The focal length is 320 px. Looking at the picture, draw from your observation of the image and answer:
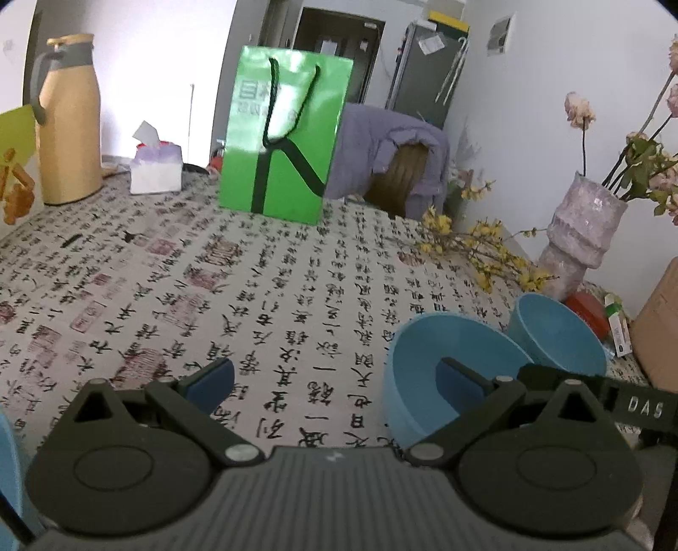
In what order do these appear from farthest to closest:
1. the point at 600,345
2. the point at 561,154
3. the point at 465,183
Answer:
the point at 465,183
the point at 561,154
the point at 600,345

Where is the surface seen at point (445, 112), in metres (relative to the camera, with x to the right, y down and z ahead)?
(1.086, -1.678, 2.677)

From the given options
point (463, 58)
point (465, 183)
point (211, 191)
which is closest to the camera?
point (211, 191)

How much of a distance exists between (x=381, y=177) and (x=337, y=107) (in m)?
0.737

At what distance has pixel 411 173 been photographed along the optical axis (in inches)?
43.88

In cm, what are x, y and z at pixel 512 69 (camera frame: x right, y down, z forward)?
(112.5, -134.9, 143.6)

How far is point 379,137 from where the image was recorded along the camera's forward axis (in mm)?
1098

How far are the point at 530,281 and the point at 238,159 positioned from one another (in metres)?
0.512

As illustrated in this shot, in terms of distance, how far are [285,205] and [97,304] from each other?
33.9cm

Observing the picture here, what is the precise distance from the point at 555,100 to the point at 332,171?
1.162 m

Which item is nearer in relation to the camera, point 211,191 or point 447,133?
point 211,191

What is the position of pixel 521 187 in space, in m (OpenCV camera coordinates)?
(0.934, -0.475, 1.342)

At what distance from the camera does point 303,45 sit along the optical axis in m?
3.813

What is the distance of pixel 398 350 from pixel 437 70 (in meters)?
3.179

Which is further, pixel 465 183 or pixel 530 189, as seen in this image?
pixel 465 183

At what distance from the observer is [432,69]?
96.46 inches

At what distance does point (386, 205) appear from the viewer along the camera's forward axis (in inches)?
46.10

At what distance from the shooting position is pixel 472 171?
193.7 cm

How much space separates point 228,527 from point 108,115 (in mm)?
3748

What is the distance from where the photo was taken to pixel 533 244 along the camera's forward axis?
1.187m

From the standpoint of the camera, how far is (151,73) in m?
2.126

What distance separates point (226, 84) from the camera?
2.398 meters

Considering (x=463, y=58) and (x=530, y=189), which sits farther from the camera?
(x=463, y=58)
